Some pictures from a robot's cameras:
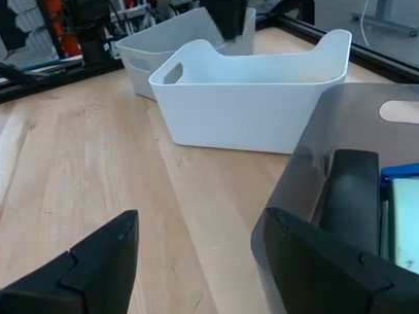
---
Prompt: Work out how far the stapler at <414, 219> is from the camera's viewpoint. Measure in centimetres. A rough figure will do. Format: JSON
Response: {"result_cm": 20}

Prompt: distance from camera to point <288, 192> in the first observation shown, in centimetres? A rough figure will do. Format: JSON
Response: {"result_cm": 21}

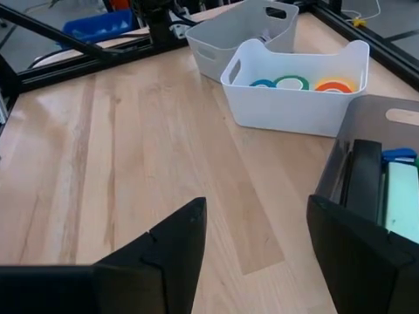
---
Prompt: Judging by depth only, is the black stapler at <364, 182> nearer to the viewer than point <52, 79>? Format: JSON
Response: {"result": true}

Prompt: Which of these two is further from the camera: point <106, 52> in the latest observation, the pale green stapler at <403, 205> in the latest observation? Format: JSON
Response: {"result": "point <106, 52> in the latest observation"}

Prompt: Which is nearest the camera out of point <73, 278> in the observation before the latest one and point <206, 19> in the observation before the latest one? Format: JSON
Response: {"result": "point <73, 278> in the observation before the latest one"}

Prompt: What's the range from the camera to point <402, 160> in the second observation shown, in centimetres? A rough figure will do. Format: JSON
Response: {"result_cm": 32}

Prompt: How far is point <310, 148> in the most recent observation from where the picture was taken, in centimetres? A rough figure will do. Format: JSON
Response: {"result_cm": 39}

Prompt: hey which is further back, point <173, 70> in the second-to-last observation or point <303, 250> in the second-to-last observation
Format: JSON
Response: {"result": "point <173, 70> in the second-to-last observation"}

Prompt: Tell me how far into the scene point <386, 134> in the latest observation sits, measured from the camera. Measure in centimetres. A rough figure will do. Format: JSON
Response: {"result_cm": 33}

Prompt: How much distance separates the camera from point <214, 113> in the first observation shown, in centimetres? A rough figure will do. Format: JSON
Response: {"result_cm": 34}

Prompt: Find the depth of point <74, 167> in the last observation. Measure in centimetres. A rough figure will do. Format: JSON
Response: {"result_cm": 46}

